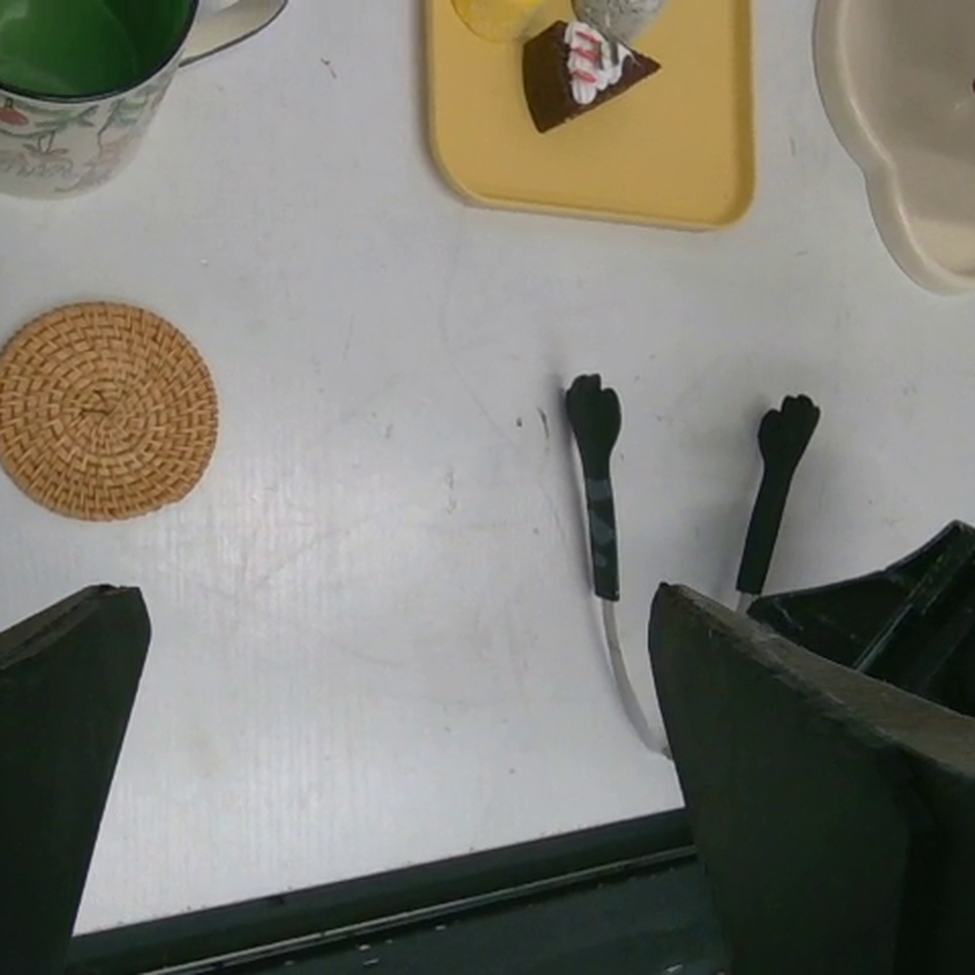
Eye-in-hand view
Suppose both were swapped for identical balls at the same spots. Which ball would appear larger, the patterned mug located at (19, 100) or the chocolate cake slice located at (581, 70)?

the patterned mug

Would the chocolate cake slice located at (581, 70) lead if the patterned mug located at (19, 100) and the chocolate cake slice located at (581, 70) got reeled in toward the camera together?

no

The arm must reach the patterned mug located at (19, 100), starting from the chocolate cake slice located at (581, 70); which direction across the image is that, left or right?

left

If I put my fingers on the right side of the chocolate cake slice located at (581, 70), from the camera's view, are they between the chocolate cake slice located at (581, 70) and the patterned mug located at (19, 100)?

no

